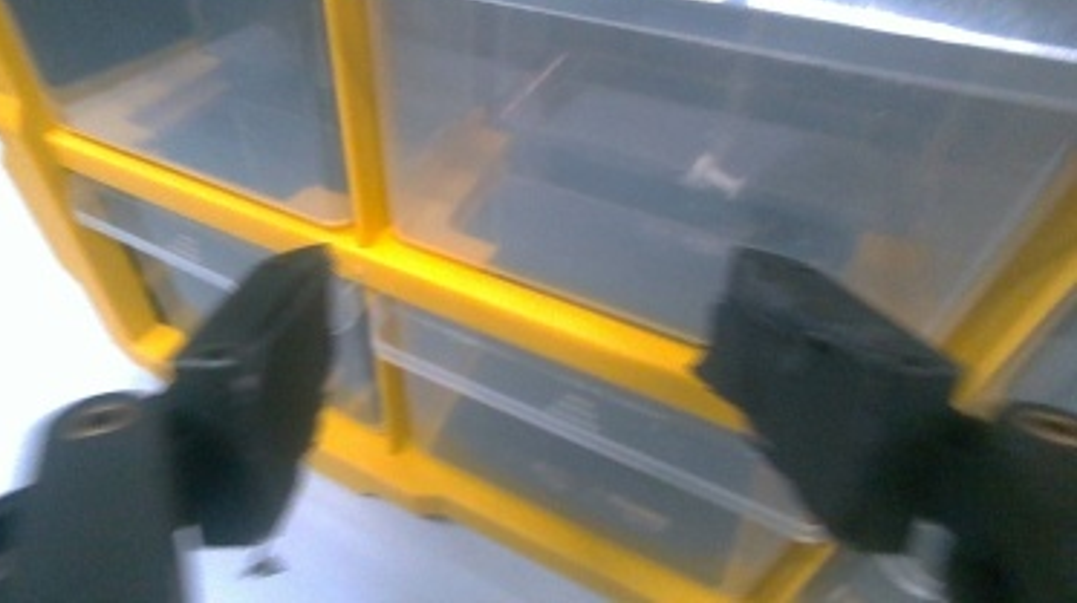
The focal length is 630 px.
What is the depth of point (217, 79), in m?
0.147
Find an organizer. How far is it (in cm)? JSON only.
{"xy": [717, 494], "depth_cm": 13.7}
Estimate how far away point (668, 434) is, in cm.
13.7
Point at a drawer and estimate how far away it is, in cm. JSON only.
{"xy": [160, 1], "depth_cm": 14.0}
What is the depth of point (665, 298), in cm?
12.9
